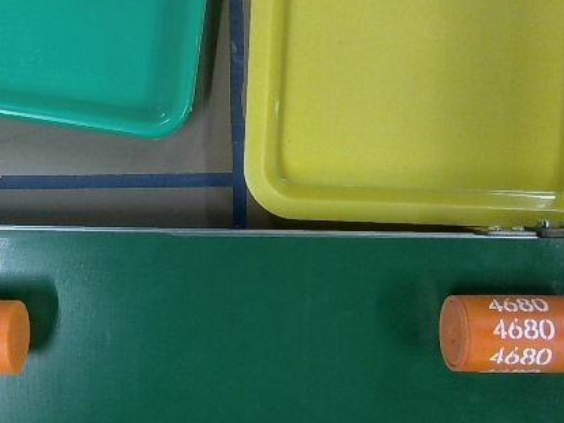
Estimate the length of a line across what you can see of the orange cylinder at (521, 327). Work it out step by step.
Real size: about 4.5 cm
Endpoints: (521, 295), (521, 371)
Size in the image = 371 - 295 = 76 px
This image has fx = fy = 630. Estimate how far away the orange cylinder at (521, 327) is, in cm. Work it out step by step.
Depth = focal length * real size / size in the image = 630 * 4.5 / 76 = 37.3 cm
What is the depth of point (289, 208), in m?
0.433
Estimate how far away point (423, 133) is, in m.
0.455
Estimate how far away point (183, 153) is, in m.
0.460
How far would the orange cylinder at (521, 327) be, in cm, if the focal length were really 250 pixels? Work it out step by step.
Depth = focal length * real size / size in the image = 250 * 4.5 / 76 = 14.8 cm
